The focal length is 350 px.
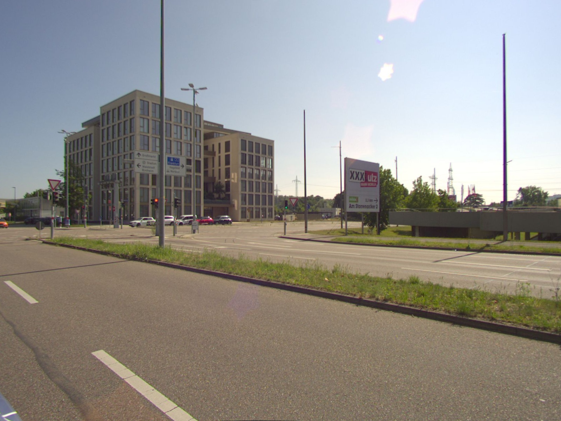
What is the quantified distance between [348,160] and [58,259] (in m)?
21.7

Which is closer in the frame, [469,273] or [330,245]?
[469,273]

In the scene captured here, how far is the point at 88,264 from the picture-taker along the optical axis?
35.0 feet

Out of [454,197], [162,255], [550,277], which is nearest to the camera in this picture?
[550,277]

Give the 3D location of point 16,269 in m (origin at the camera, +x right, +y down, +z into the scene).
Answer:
(-7.96, 1.72, 10.07)

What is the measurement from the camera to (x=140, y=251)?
39.9ft

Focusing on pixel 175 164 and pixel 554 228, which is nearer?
pixel 554 228

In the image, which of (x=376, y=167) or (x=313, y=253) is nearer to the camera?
(x=313, y=253)

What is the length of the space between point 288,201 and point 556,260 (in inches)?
805

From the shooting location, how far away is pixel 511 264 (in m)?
11.7

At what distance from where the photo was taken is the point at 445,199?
6177 cm

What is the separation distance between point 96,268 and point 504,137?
21.5m

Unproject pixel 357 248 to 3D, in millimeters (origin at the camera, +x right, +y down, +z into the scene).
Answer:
(4202, 2017, 19689)

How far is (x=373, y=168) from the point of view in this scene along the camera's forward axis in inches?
1219

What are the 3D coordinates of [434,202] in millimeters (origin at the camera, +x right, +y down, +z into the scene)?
(22566, -1186, 52865)

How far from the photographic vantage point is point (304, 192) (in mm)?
33273

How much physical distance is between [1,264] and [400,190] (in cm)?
3921

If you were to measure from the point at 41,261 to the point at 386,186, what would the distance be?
125 feet

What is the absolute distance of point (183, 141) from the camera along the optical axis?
78.2 m

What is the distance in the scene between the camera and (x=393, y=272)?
373 inches

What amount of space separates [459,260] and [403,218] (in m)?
22.4

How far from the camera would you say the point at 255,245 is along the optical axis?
70.1 ft

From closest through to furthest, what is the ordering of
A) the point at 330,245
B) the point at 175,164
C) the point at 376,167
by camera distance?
the point at 330,245, the point at 175,164, the point at 376,167
